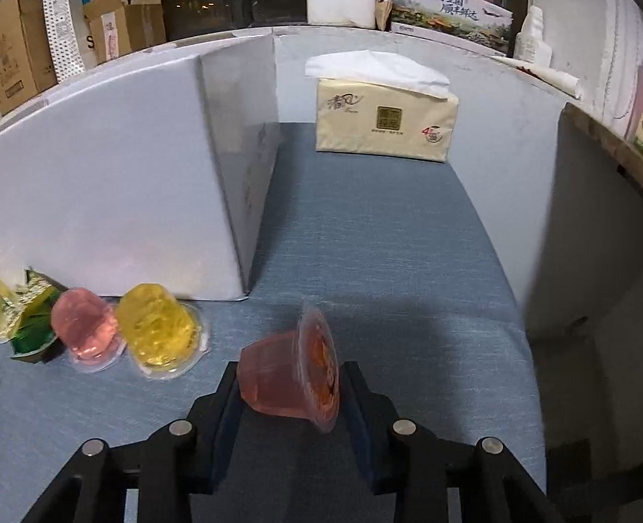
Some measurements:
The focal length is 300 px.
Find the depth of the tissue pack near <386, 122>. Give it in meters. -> about 0.257 meters
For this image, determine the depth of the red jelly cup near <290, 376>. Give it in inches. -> about 3.7 inches
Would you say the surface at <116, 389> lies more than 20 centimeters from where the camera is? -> no
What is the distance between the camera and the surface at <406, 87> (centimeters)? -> about 22.9 centimeters
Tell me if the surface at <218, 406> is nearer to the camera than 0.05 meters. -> no
